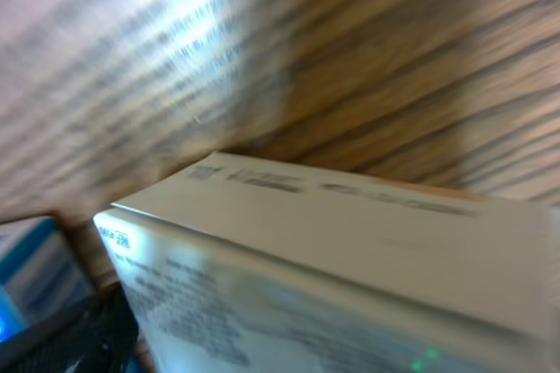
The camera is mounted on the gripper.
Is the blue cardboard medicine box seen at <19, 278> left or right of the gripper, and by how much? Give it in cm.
left by 7cm
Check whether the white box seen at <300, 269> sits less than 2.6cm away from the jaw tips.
nope
